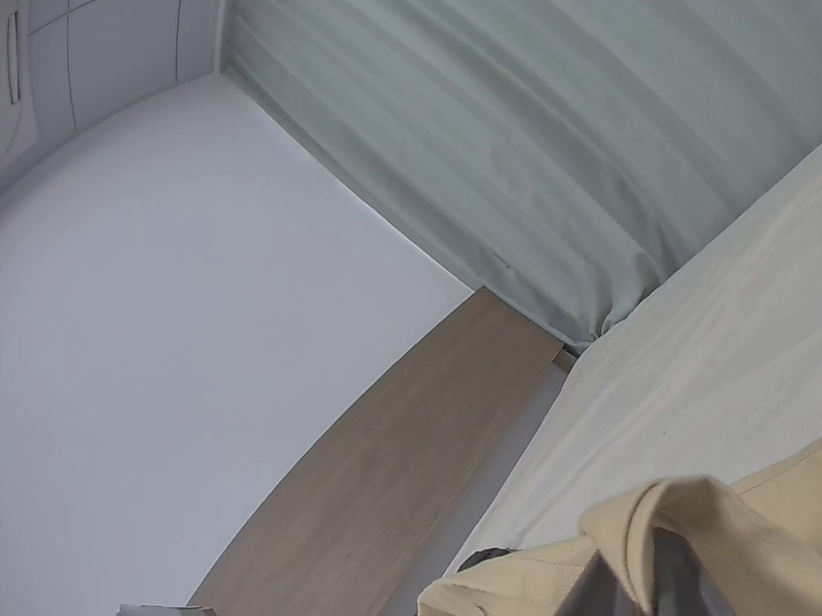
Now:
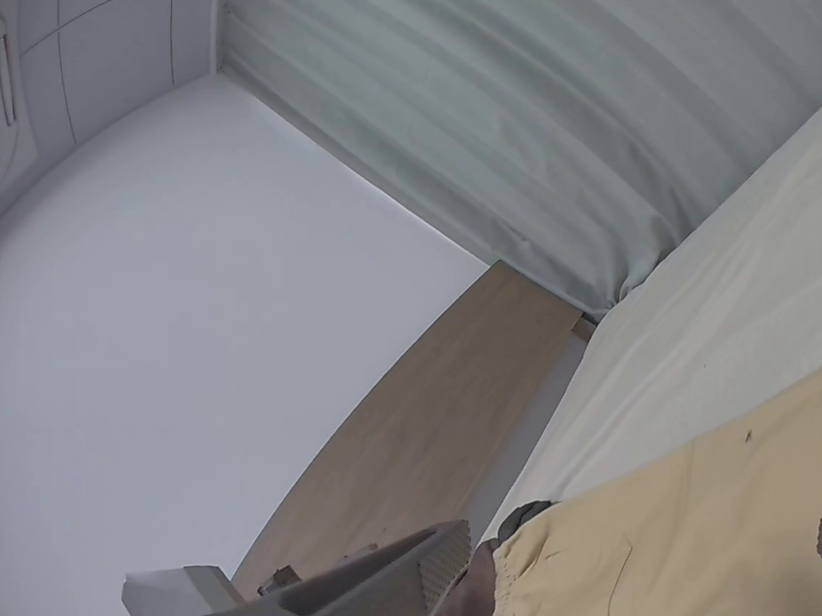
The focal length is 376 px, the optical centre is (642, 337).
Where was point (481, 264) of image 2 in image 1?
[465, 289]
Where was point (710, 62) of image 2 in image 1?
[702, 101]
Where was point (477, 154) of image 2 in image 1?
[466, 179]
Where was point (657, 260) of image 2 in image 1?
[640, 298]
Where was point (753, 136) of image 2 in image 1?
[742, 178]
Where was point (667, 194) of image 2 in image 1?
[654, 231]
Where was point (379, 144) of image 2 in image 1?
[371, 161]
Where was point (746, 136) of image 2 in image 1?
[734, 178]
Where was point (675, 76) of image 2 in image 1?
[666, 114]
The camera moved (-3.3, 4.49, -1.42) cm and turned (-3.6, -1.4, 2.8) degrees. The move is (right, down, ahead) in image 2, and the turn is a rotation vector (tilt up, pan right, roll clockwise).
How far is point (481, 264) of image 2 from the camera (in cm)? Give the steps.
In image 1: (465, 289)
Lens distortion: too large to triangulate
Estimated depth ≈ 139.1 cm
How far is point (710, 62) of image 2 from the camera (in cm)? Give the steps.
In image 1: (702, 101)
Lens distortion: too large to triangulate
Estimated depth ≈ 79.5 cm
